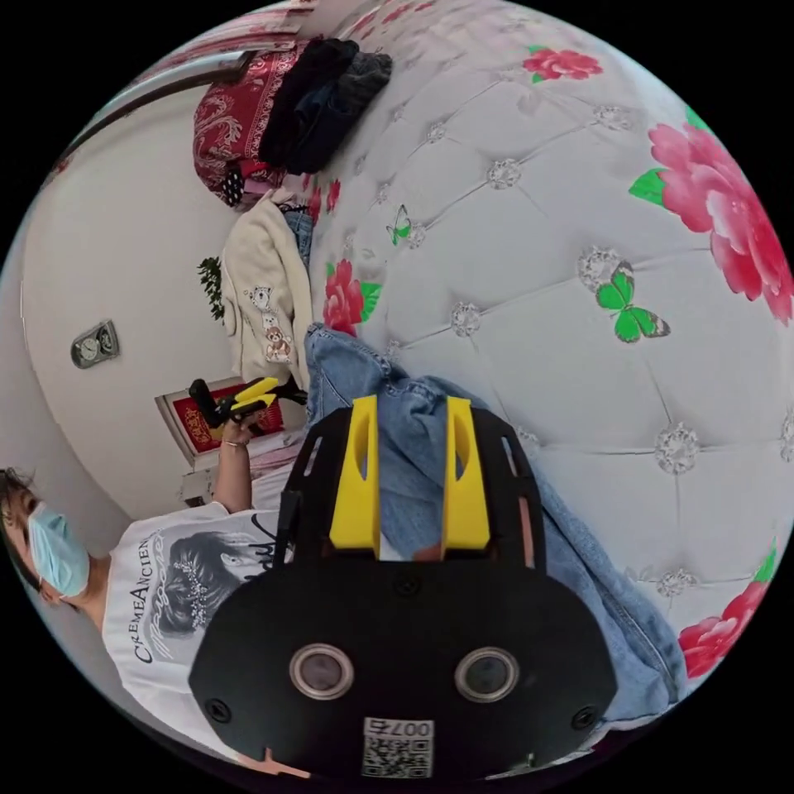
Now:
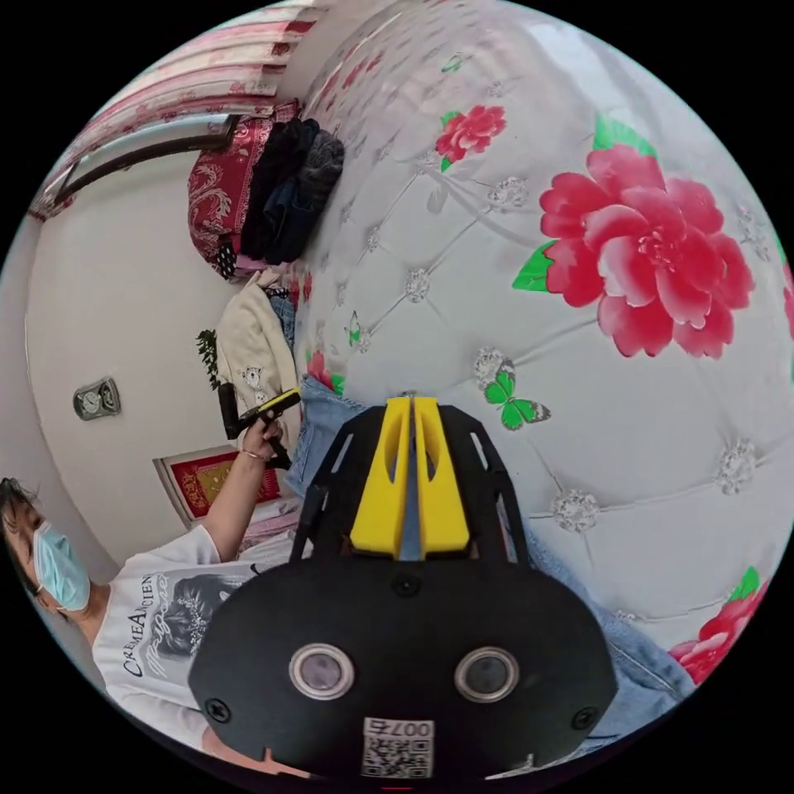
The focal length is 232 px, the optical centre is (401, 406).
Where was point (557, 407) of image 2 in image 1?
[676, 325]
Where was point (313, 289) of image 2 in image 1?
[342, 195]
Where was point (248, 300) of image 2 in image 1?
[260, 216]
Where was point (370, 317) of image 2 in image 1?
[428, 209]
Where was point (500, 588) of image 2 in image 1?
on the gripper
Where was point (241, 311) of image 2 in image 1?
[250, 227]
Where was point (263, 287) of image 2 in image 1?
[277, 203]
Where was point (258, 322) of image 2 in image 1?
[270, 238]
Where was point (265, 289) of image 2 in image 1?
[278, 205]
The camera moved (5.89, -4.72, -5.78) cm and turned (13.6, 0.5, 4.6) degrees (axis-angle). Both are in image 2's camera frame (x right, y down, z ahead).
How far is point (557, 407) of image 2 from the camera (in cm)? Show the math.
Same point in image 1: (676, 325)
Lens distortion: too large to triangulate
Depth ≈ 14.7 cm
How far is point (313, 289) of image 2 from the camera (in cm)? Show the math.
Same point in image 1: (342, 195)
Lens distortion: too large to triangulate
Depth ≈ 51.7 cm
